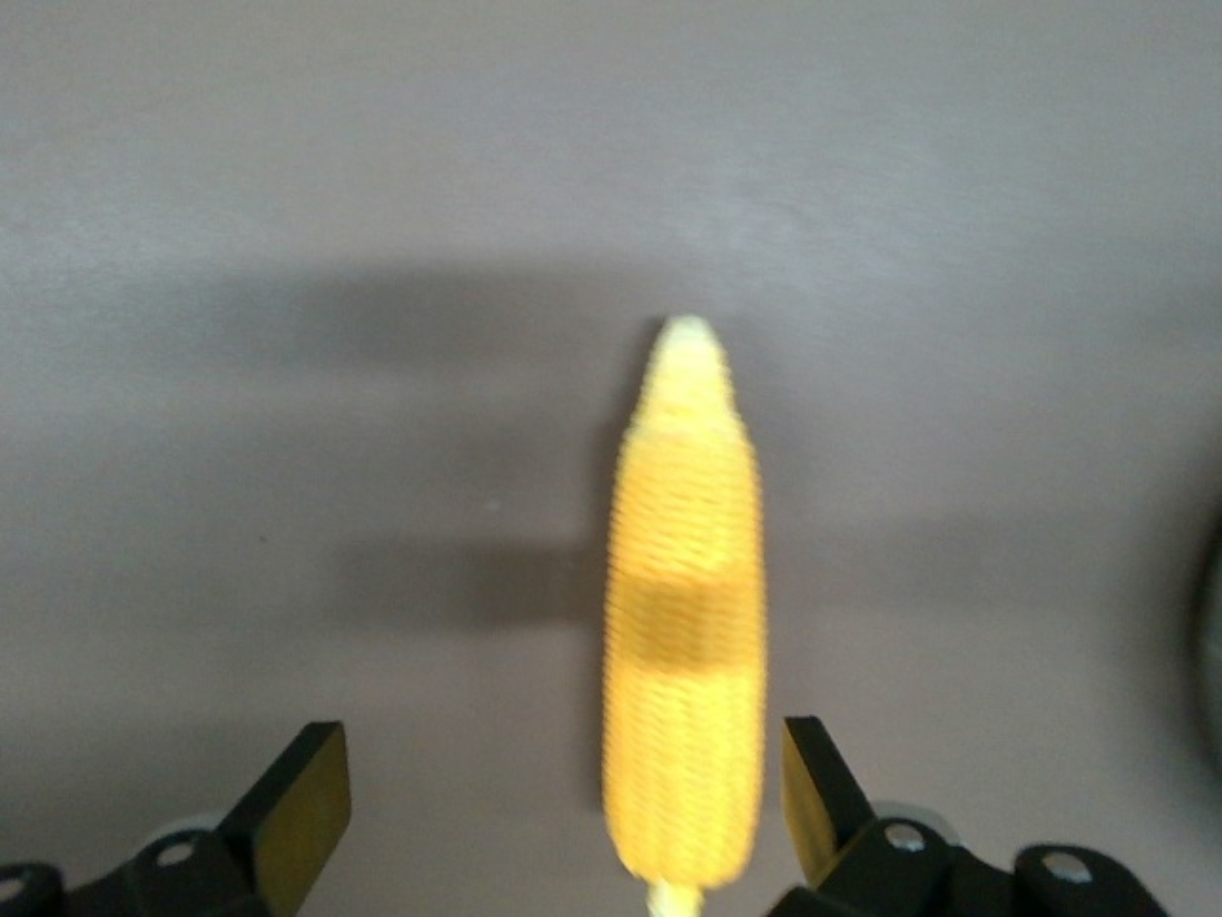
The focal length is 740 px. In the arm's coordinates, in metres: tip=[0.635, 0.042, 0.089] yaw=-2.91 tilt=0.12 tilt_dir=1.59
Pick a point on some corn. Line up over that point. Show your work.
Corn: pixel (684, 583)
Spot straight below the gripper: (588, 573)
Offset right in the image ≈ 0.028 m
Offset up in the image ≈ 0.016 m
Image right, in the arm's axes = (cos(yaw), sin(yaw)) = (cos(-2.91), sin(-2.91)) = (-0.973, -0.230)
Image up, in the arm's axes = (-sin(yaw), cos(yaw)) = (0.230, -0.973)
Move = offset right × image right + offset up × image up = 0.028 × (-0.973, -0.230) + 0.016 × (0.230, -0.973) = (-0.024, -0.022) m
Target = tip + move = (0.635, 0.042) + (-0.024, -0.022) = (0.611, 0.020) m
Distance to move = √((-0.024)² + (-0.022)²) = 0.033 m
Lined up before moving (within 0.02 m)? 0.033 ≥ 0.02, so no
